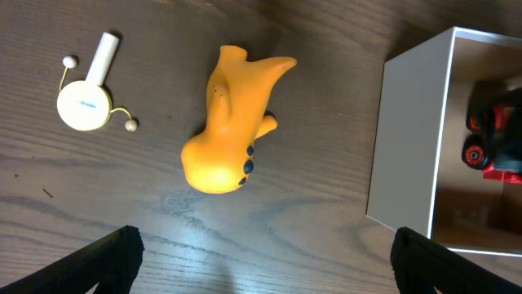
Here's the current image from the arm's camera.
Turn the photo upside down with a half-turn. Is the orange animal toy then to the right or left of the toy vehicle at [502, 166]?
Right
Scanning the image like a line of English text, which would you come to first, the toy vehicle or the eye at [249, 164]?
The eye
